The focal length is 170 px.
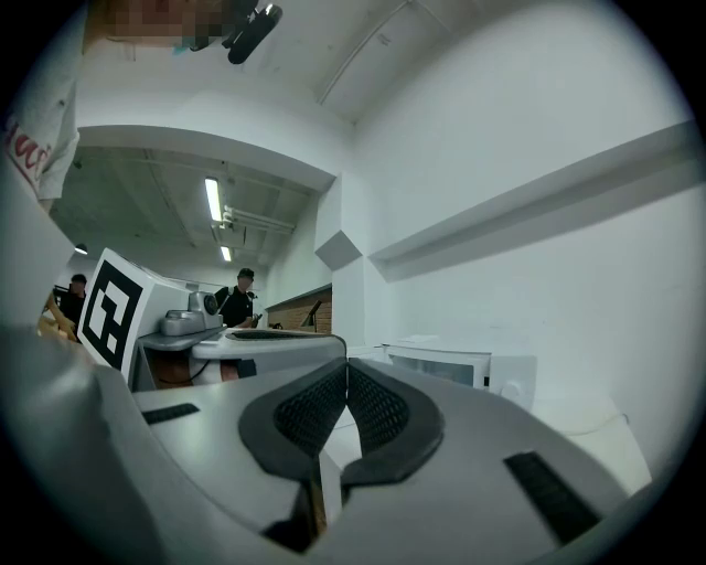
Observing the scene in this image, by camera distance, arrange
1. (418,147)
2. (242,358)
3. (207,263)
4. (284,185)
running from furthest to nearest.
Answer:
(207,263), (284,185), (418,147), (242,358)

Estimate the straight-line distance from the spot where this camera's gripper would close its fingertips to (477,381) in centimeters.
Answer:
39.6

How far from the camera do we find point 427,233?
0.722 meters

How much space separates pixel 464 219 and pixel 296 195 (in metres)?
2.778

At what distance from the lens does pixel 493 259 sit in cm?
55.9

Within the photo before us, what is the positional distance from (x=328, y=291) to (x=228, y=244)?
356.7 cm

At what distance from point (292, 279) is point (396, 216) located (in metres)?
2.150

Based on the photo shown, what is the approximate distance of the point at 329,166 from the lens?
1.141 metres

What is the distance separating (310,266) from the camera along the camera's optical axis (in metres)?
1.982

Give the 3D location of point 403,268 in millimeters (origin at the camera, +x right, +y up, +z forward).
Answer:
(301, 54, 966)

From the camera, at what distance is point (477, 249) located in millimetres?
623

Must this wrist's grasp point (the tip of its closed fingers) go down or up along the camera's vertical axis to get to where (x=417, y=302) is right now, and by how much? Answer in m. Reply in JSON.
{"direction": "down", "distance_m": 0.082}

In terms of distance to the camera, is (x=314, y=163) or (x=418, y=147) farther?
(x=314, y=163)

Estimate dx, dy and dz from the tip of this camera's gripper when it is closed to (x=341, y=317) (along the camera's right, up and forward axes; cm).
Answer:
(-6.9, -21.7, 100.9)

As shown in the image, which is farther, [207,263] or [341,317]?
[207,263]

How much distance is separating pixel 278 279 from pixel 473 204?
12.420 feet

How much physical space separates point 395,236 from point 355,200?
17.64 inches

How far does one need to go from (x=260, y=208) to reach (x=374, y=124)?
9.006 ft

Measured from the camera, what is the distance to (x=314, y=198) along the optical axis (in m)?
2.359

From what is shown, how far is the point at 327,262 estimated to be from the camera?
50.12 inches

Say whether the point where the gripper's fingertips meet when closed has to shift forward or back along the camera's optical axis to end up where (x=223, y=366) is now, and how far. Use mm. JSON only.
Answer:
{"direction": "back", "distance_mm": 31}

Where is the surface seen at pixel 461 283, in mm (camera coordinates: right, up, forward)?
(488, -24, 668)

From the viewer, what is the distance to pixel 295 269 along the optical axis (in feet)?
8.332

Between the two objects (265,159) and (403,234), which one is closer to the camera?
(403,234)

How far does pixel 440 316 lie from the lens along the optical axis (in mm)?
729

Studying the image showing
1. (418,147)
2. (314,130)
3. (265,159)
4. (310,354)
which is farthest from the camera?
(314,130)

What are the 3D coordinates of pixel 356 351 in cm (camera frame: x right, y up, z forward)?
(1.3, -22.6, 48.4)
